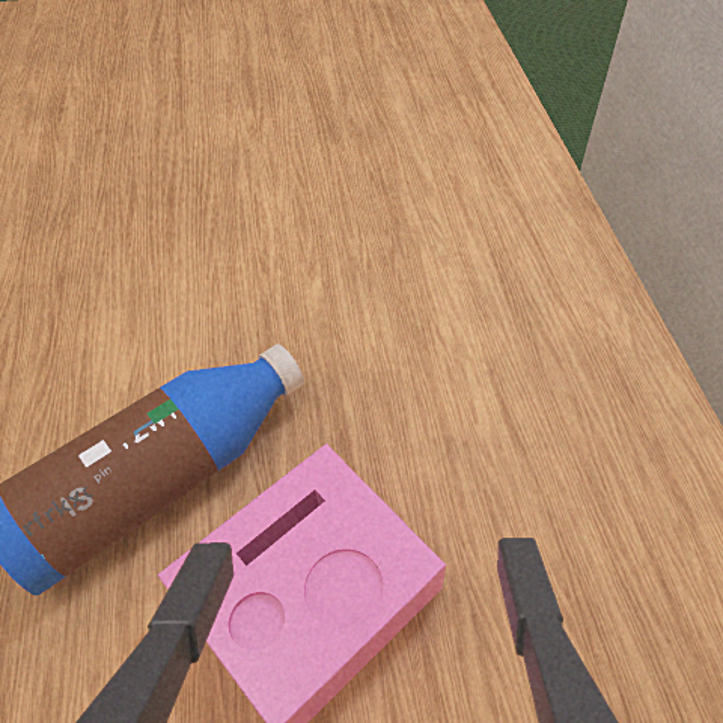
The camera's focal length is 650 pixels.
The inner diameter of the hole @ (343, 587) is 3.8cm.
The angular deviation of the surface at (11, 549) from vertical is 53°.
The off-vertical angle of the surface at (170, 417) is 78°.
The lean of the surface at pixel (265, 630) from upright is 90°.
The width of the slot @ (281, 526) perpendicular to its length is 0.9cm.
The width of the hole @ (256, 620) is 2.6cm.
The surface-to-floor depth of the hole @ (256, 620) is 0.4cm.
